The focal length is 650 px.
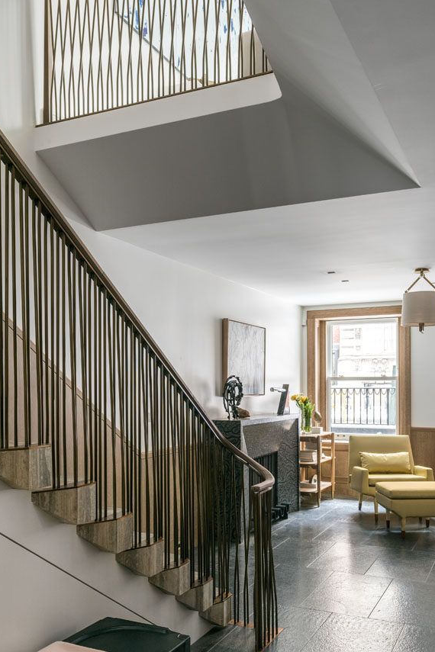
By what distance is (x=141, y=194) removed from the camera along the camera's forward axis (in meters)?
4.25

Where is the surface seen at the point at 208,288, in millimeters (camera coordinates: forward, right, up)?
(6787, -92, 392)

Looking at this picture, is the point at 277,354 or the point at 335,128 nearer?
the point at 335,128

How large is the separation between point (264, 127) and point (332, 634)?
10.3ft

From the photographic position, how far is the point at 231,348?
7015 millimetres

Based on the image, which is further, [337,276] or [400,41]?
[337,276]

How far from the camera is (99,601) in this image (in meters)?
3.35

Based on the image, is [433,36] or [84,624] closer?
[433,36]

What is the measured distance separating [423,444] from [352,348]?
1.66 metres

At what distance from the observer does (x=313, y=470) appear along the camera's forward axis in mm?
9331

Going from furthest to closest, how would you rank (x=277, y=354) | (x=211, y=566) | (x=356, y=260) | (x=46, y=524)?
(x=277, y=354), (x=356, y=260), (x=211, y=566), (x=46, y=524)

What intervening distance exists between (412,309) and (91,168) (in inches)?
142

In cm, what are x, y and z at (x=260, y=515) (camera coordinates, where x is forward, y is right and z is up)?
(399, 26, -115)

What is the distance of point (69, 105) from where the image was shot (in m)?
4.41

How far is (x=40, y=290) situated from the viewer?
3578 millimetres

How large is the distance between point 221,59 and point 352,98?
4993mm

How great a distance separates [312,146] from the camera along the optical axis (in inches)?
140

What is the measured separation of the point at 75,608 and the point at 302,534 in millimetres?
4031

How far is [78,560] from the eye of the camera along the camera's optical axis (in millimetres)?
3204

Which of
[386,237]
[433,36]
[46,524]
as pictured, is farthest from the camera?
[386,237]

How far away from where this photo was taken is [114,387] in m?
3.14

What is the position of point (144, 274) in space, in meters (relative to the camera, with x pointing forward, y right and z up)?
(5.57, -0.63, 0.44)

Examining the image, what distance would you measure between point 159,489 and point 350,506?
533cm
